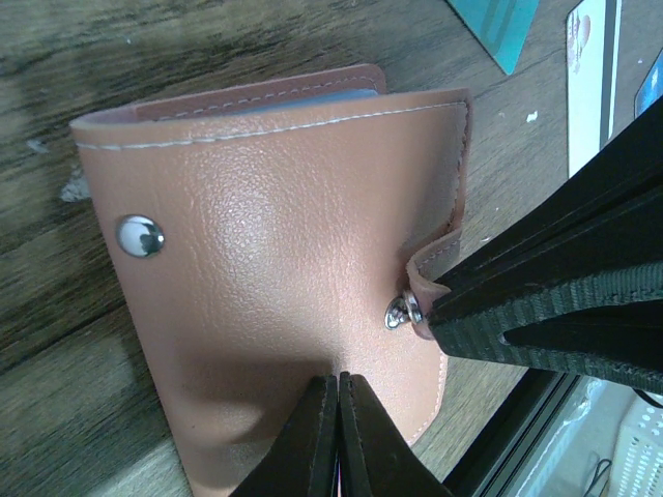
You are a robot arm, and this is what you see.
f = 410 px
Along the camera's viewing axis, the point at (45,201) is 6.2 centimetres out.
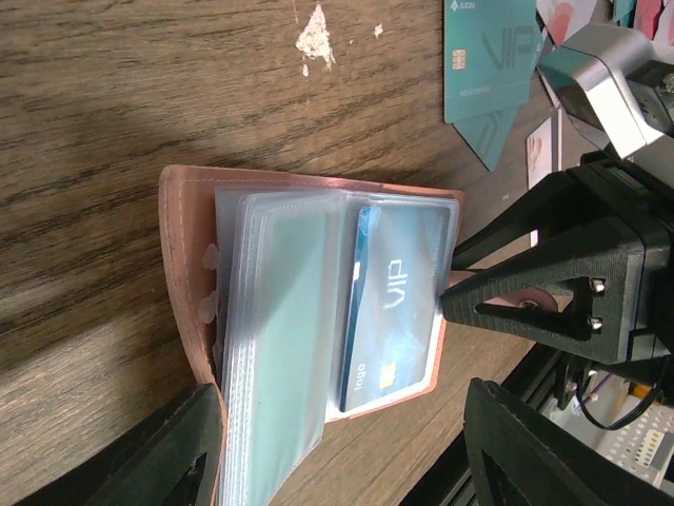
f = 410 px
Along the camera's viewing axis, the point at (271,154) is 13.4 centimetres out.
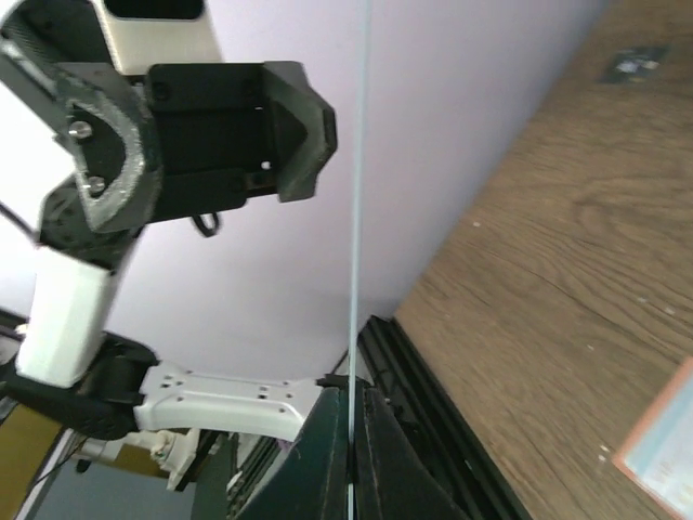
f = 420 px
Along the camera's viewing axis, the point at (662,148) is 43.9 centimetres out.
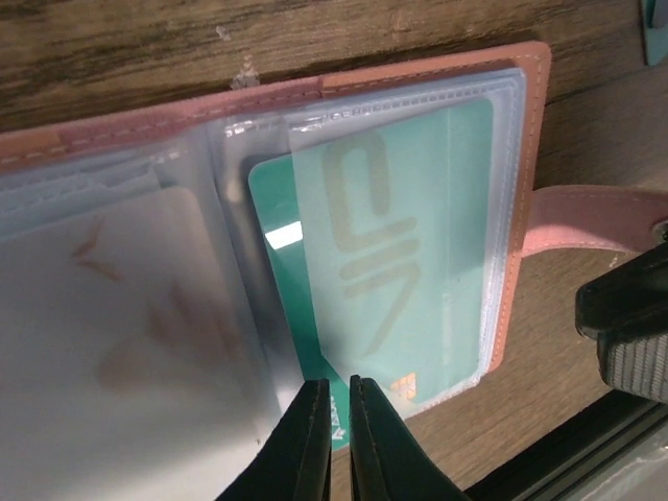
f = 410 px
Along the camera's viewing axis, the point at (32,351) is 6.0 centimetres out.
